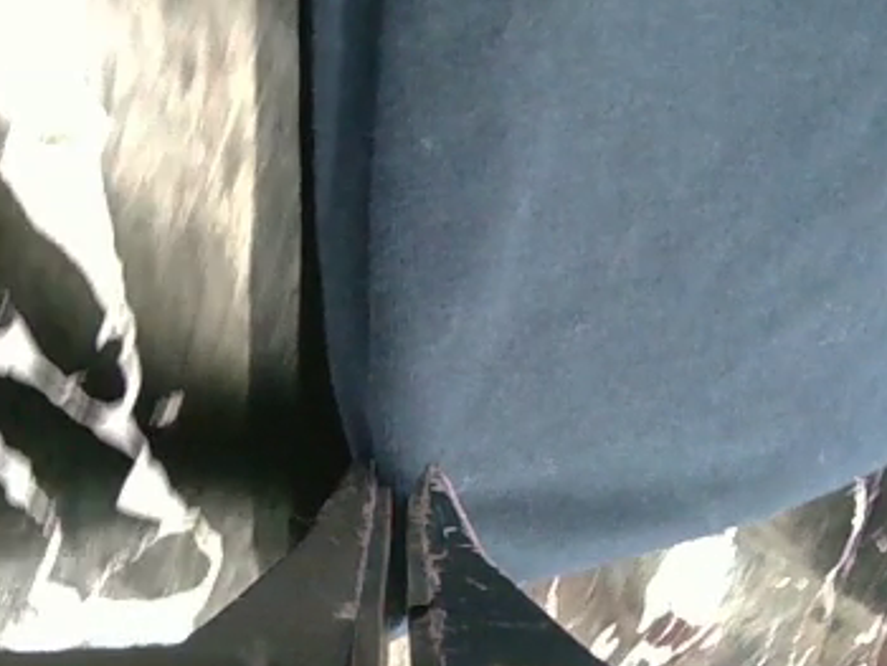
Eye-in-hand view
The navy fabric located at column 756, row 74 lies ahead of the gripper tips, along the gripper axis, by 61 mm.
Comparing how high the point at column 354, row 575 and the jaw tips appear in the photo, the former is lower.
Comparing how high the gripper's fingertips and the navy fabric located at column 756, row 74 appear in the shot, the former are lower.
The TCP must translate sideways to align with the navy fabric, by 58 mm to the right.
